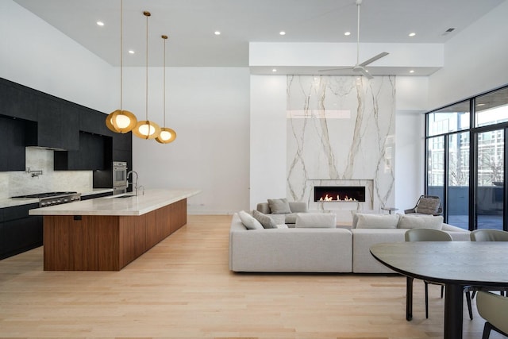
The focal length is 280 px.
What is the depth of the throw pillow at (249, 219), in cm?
379.6
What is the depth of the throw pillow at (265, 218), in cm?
395.3
